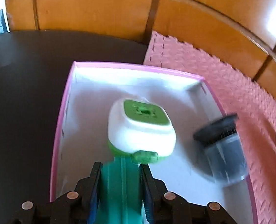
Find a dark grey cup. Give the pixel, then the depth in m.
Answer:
(222, 149), 0.130 m

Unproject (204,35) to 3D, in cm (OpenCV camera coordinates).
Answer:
(18.8, -21.3, 35.3)

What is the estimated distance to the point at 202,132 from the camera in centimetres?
14.4

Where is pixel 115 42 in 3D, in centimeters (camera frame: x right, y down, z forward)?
(-5.3, -17.6, 35.1)

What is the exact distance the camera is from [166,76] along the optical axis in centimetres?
20.1

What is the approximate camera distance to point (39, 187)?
0.115m

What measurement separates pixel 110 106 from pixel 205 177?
134mm

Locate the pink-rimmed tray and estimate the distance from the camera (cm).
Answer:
[58,132], 10.7 cm

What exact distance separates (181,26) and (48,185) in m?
0.438

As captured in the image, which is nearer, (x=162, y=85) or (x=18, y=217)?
(x=18, y=217)

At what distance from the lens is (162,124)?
0.106 metres

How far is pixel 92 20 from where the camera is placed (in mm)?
374

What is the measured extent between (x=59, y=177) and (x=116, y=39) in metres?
0.363

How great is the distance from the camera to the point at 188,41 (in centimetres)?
38.0

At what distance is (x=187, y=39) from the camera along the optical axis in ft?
1.231

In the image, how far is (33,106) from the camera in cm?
18.1

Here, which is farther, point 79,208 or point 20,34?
point 20,34

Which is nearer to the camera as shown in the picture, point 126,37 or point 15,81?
point 15,81

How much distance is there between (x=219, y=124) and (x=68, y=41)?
375 millimetres
